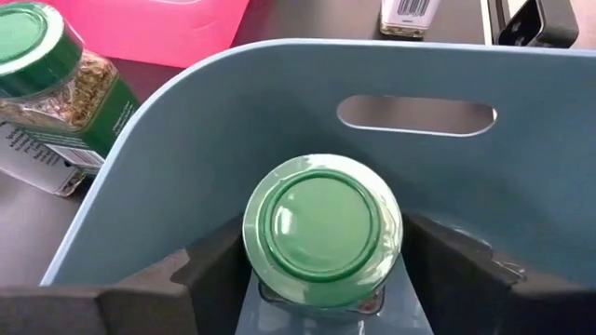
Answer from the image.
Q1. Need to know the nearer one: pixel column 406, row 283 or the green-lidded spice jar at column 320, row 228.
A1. That would be the green-lidded spice jar at column 320, row 228.

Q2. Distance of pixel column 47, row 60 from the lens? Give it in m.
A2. That's 0.120 meters.

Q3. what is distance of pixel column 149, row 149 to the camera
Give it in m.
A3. It's roughly 0.098 meters from the lens.

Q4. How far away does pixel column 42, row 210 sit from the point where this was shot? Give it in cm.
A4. Maybe 19.8 centimeters.

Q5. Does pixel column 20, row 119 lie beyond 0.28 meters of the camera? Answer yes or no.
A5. no

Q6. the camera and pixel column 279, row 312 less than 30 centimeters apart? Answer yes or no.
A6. yes

